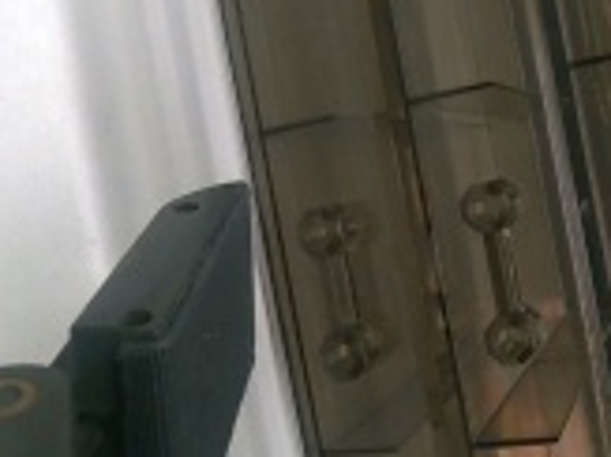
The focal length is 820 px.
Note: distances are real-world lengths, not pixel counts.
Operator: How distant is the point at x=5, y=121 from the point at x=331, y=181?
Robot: approx. 6.9 centimetres
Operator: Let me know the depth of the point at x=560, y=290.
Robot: approx. 15.2 centimetres
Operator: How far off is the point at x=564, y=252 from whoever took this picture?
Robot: approx. 15.1 centimetres
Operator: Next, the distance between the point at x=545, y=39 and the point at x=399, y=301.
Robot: approx. 5.9 centimetres
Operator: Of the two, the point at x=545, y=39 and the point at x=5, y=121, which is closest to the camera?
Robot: the point at x=5, y=121
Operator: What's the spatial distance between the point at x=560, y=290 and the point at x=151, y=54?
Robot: approx. 8.9 centimetres
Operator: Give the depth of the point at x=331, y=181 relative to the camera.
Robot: approx. 17.0 centimetres
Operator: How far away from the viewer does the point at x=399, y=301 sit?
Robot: approx. 16.6 centimetres
